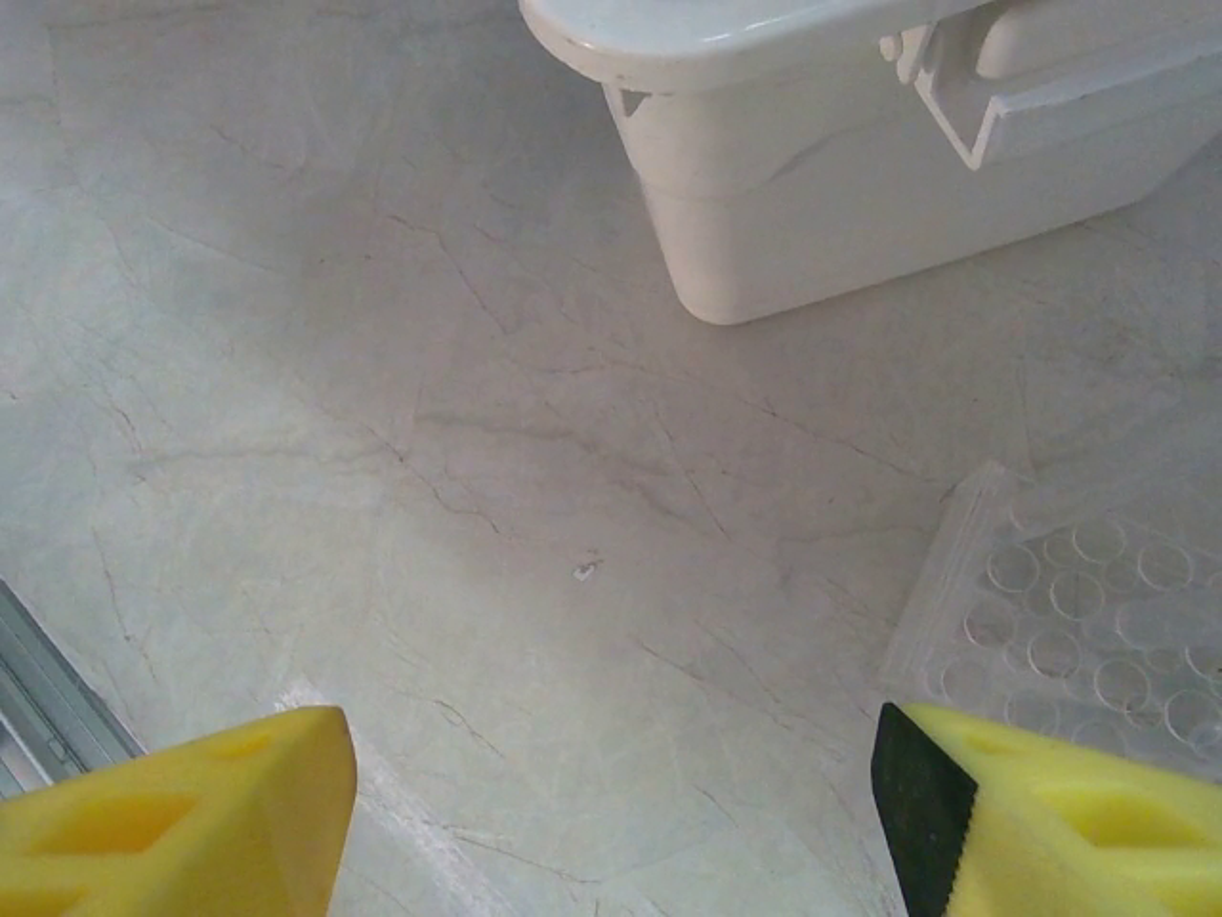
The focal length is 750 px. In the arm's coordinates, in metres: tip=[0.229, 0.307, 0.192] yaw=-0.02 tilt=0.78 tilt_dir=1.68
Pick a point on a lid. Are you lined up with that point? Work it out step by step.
Lid: at (652, 46)
Spot straight below the gripper: (678, 717)
Gap right in the image: about 0.008 m, after correcting for the viewing angle (in raw pixels, the point is left of the landing spot)
Gap up in the image: about 0.111 m
Image right, in the arm's axes = (cos(yaw), sin(yaw)) = (cos(-0.02), sin(-0.02)) = (1.000, -0.020)
Image up, in the arm's axes = (-sin(yaw), cos(yaw)) = (0.020, 1.000)
Move = gap right * image right + gap up * image up = 0.008 * (1.000, -0.020) + 0.111 * (0.020, 1.000) = (0.010, 0.111) m
Target = tip + move = (0.229, 0.307) + (0.010, 0.111) = (0.239, 0.418) m
Distance to move = sqrt(0.010^2 + 0.111^2) = 0.111 m
Lined up (within 0.02 m)? 0.111 >= 0.02, so no
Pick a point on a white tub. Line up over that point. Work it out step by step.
White tub: at (812, 170)
Spot straight below the gripper: (678, 717)
Gap right in the image: about 0.045 m
Gap up in the image: about 0.134 m
Image right, in the arm's axes = (cos(yaw), sin(yaw)) = (cos(-0.02), sin(-0.02)) = (1.000, -0.020)
Image up, in the arm's axes = (-sin(yaw), cos(yaw)) = (0.020, 1.000)
Move = gap right * image right + gap up * image up = 0.045 * (1.000, -0.020) + 0.134 * (0.020, 1.000) = (0.048, 0.133) m
Target = tip + move = (0.229, 0.307) + (0.048, 0.133) = (0.277, 0.440) m
Distance to move = sqrt(0.048^2 + 0.133^2) = 0.141 m
Lined up already (within 0.02 m)? 0.141 >= 0.02, so no
